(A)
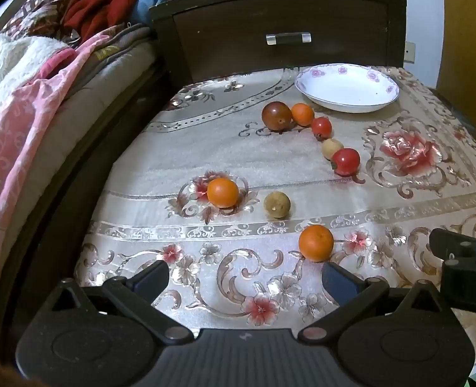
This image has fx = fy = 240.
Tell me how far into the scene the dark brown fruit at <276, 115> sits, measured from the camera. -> It's 12.0 inches away.
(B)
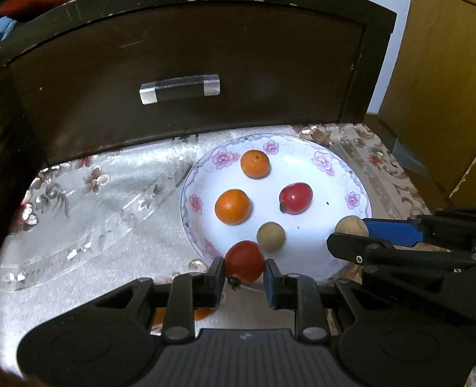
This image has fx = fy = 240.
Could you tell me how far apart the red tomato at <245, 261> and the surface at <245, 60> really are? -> approx 8.6 inches
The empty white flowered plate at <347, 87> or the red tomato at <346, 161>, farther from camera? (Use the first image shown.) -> It would be the empty white flowered plate.
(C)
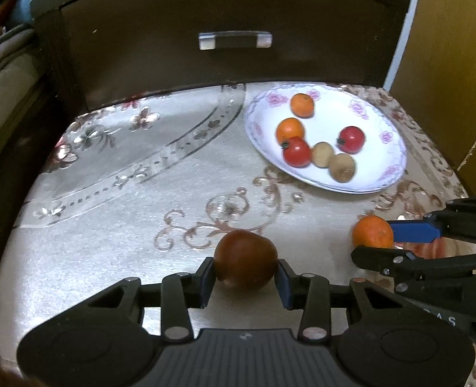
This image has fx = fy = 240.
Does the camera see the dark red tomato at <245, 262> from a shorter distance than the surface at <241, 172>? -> yep
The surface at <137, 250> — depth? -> The surface at <137, 250> sits about 7.0 inches away.
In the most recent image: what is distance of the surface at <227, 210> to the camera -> 8.0 inches from the camera.
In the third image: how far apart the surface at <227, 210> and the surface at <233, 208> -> Close to 0.2 inches.
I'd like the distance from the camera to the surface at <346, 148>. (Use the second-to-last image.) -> Approximately 12.0 inches.
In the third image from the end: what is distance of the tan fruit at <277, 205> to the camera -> It's about 8.5 inches away.
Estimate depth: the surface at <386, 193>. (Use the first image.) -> Somewhere near 8.5 inches.
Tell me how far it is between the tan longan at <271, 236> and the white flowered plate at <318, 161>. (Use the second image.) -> Roughly 4.5 inches in a straight line.
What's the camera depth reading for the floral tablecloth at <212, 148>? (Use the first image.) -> The depth is 12.8 inches.
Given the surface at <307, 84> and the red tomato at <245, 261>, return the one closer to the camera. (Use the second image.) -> the red tomato at <245, 261>
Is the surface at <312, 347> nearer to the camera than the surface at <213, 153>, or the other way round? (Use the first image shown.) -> The surface at <312, 347>, by the look of it.
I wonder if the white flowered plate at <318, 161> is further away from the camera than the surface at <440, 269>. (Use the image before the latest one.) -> yep
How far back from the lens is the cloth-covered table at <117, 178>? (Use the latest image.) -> Its depth is about 8.7 inches.
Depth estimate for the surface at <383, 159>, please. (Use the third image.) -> It's about 8.8 inches away.
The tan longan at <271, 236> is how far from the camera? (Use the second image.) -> The depth is 7.6 inches.
